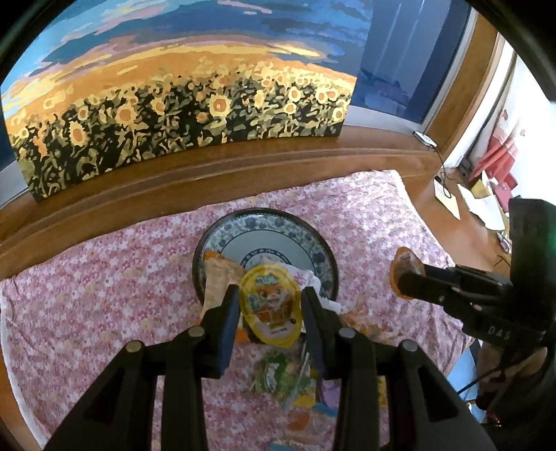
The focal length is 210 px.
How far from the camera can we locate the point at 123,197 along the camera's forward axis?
196 millimetres

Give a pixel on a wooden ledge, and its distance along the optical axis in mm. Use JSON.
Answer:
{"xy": [243, 173], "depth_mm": 258}

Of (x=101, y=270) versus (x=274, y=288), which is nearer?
(x=274, y=288)

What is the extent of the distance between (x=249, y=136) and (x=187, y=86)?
0.371ft

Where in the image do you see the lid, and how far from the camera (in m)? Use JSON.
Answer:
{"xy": [271, 305], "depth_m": 0.114}

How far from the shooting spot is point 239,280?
0.22 metres

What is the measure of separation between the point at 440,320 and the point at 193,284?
383 mm

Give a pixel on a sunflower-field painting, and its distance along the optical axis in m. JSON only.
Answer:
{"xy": [173, 103], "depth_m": 0.184}

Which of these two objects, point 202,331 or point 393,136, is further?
point 393,136

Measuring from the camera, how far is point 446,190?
56.3 centimetres

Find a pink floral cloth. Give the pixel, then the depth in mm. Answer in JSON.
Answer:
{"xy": [104, 295], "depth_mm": 189}

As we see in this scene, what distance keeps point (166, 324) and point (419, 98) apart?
783 mm

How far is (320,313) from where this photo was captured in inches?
3.57

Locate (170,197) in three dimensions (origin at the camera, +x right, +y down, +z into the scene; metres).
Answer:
(-0.117, -0.046, 0.230)

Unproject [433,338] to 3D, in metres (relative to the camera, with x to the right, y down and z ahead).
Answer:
(0.252, 0.156, 0.222)

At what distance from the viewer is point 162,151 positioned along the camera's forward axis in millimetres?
221

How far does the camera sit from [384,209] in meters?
0.37

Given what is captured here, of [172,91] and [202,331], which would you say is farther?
[172,91]

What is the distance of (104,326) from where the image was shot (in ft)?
0.56

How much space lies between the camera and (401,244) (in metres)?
0.33

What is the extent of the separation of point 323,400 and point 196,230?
9.72 inches

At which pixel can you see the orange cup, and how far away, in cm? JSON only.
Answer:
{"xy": [399, 269], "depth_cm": 15.0}
